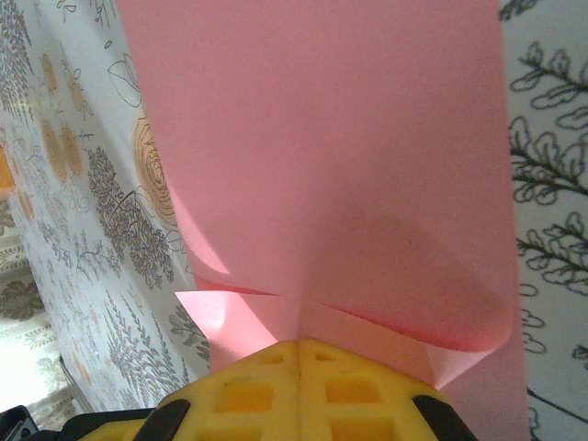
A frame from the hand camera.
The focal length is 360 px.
[request] Checking: how far is point x=137, y=248 from my camera right now (cm)?
[reply] 16.3 centimeters
[request] Checking: how far is point x=311, y=184 from my camera right now (cm)?
[reply] 7.5 centimeters
[request] Checking: how far is point x=107, y=279 from my camera right now (cm)?
[reply] 21.8 centimeters
[request] Checking: how far is point x=78, y=344 from my camera right now (cm)?
[reply] 38.5 centimeters
[request] Checking: how far is point x=161, y=54 from my camera right now (cm)?
[reply] 10.1 centimeters
[request] Checking: how far is point x=58, y=257 from my camera right now (cm)?
[reply] 32.0 centimeters
[request] Please determine how far apart point x=137, y=248 and point x=351, y=68 are. (Unit: cm)
[reply] 13.6 centimeters
